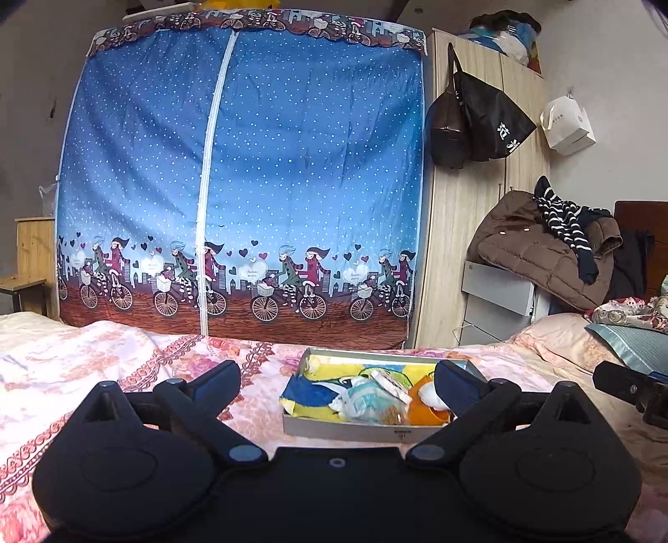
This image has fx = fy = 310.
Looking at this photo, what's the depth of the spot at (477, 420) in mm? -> ~71 millimeters
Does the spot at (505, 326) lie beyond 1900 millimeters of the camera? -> no
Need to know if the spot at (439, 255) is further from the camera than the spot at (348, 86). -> yes
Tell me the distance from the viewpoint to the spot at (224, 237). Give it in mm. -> ~1054 millimeters
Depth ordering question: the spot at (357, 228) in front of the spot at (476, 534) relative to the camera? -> no
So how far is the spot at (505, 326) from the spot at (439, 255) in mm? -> ~422 millimeters
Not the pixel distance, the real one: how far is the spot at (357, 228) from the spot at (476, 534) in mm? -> ~1171 millimeters
